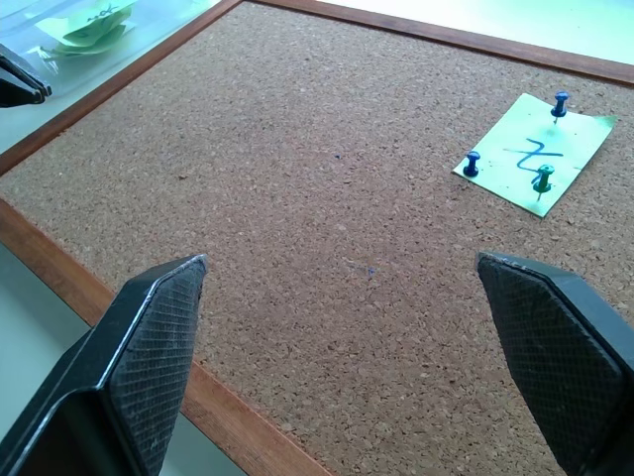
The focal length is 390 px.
Which of the surface at (202, 113) and the surface at (444, 316) is at the front, depth-wise? -> The surface at (444, 316) sits closer.
what's the real distance the surface at (573, 34) to the surface at (104, 195)
(in centimeters) No need to be exact. -> They're about 33 cm apart.
Depth of the surface at (104, 195) minus depth of the surface at (324, 380), in centimeters? No need to be exact. -> 8 cm behind.
Is the distance from the camera to the surface at (541, 123) smaller than the distance from the camera to the surface at (107, 135)? -> Yes.
Depth to the surface at (573, 34), please. (in centimeters) No need to be exact. -> Maybe 27 cm.
